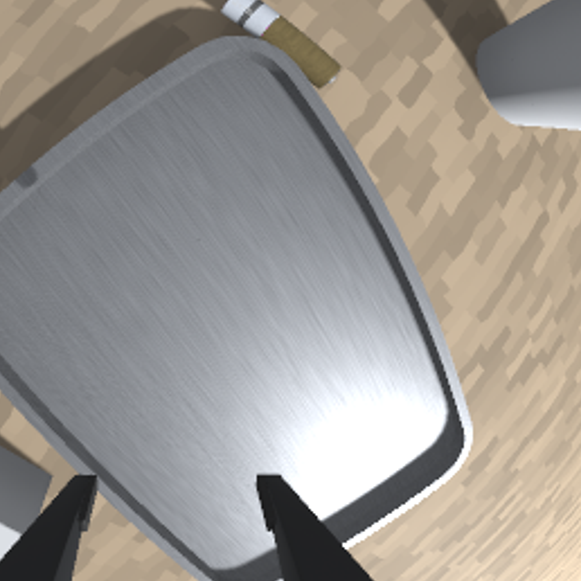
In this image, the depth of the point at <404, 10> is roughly 6.7 in.
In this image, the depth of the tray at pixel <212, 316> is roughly 6.5 in.
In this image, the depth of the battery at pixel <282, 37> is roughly 5.7 in.
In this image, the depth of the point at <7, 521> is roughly 4.5 in.
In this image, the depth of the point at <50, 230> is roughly 5.5 in.
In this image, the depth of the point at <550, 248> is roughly 8.7 in.
